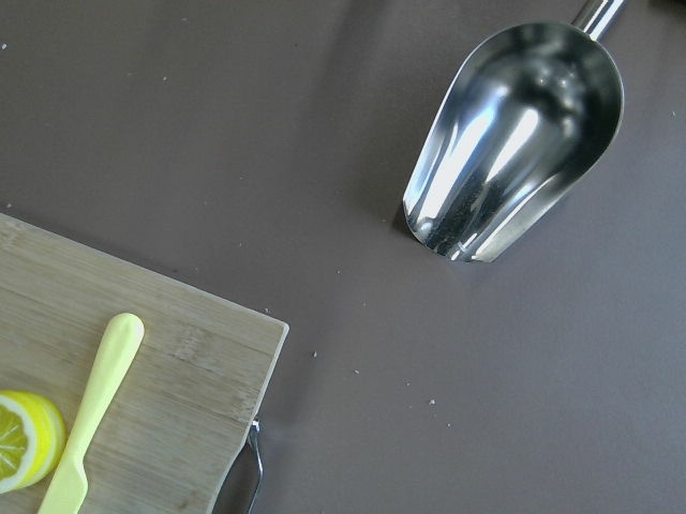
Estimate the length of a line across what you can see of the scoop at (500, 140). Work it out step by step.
True size: about 14.8 cm
Opposite edges: (412, 229), (598, 43)
Size in the image = sqrt((598 - 412)^2 + (229 - 43)^2) = 263 px
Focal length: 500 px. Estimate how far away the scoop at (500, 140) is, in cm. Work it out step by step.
Distance from the camera = focal length * true size / size in the image = 500 * 14.8 / 263 = 28.1 cm
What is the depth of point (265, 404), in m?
0.321
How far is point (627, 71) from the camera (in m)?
0.328
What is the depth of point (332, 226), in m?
0.326
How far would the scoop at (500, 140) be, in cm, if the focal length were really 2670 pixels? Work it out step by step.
Distance from the camera = focal length * true size / size in the image = 2670 * 14.8 / 263 = 150.3 cm
